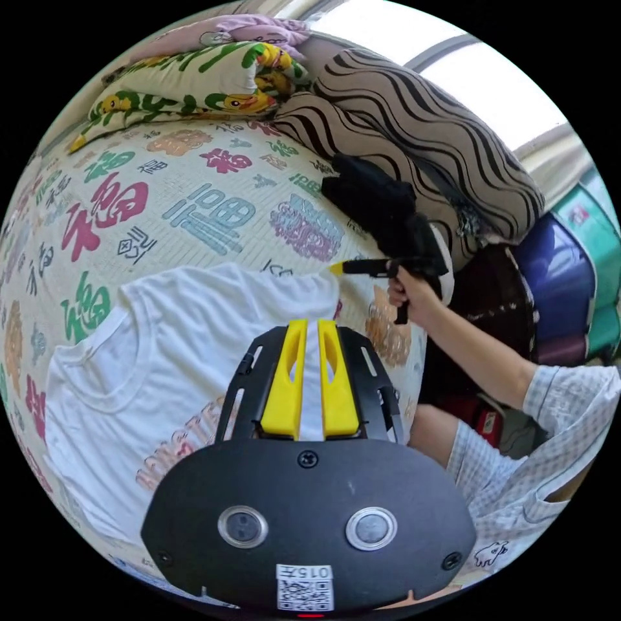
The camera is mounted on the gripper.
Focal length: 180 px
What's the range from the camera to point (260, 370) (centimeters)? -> about 8.3cm
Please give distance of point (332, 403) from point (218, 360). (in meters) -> about 0.211m
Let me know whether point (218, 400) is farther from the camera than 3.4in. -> yes
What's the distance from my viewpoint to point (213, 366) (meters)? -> about 0.219m
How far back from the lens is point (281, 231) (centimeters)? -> about 36.2cm
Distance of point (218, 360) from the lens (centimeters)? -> about 22.6cm
